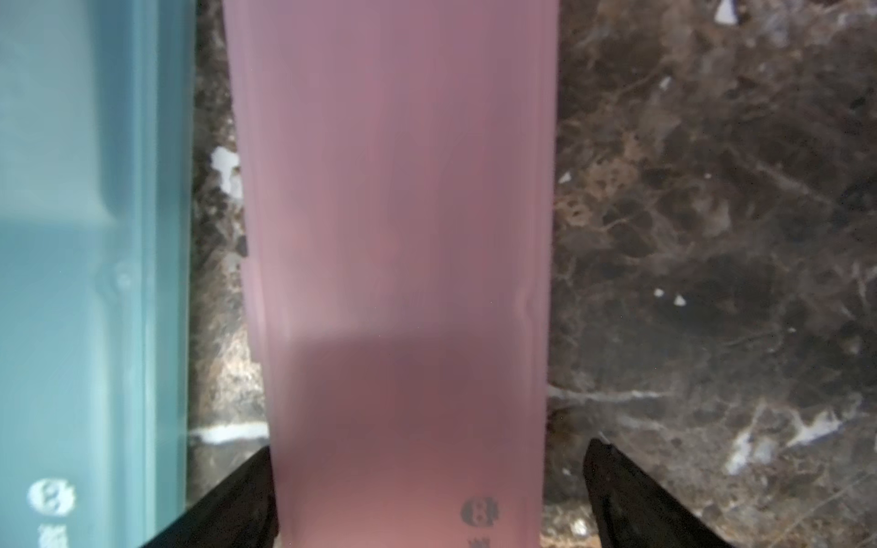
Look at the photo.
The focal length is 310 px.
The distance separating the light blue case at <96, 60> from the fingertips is 137 mm.
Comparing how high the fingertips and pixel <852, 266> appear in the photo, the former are lower.
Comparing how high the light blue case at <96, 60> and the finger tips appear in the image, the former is higher.
